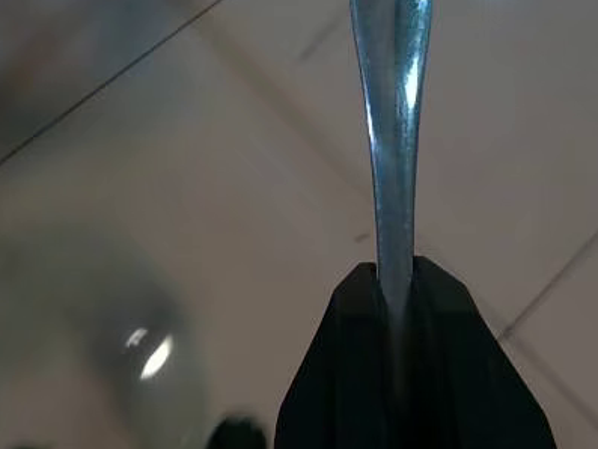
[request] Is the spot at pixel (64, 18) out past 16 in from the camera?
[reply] Yep.
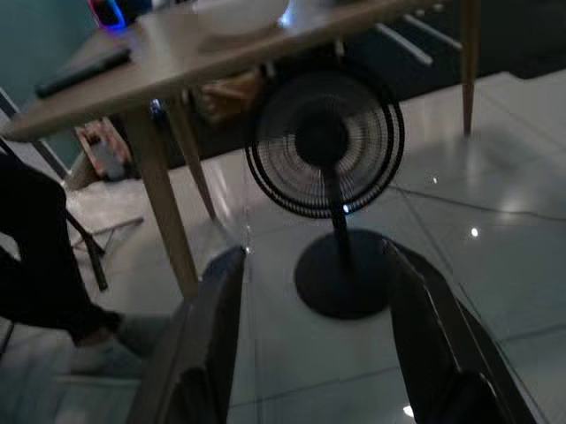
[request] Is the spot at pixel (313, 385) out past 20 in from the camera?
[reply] Yep.
